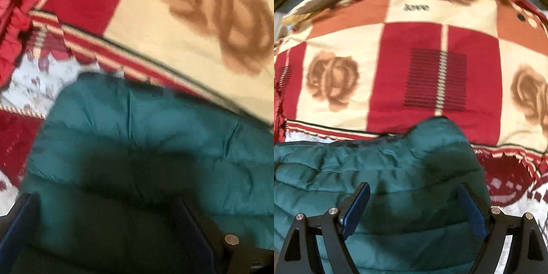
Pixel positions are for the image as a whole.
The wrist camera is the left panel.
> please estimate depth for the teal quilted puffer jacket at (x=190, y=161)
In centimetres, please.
The camera is 13.3 centimetres from the teal quilted puffer jacket at (x=190, y=161).
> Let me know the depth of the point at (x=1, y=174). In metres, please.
Its depth is about 0.203 metres.
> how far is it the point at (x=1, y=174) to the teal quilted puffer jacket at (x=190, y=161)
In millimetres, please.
Looks like 207 millimetres.
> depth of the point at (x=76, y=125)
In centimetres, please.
Approximately 13.7 centimetres.
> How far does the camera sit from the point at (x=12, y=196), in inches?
Estimated at 7.2 inches.
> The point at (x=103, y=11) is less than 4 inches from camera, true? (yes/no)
no
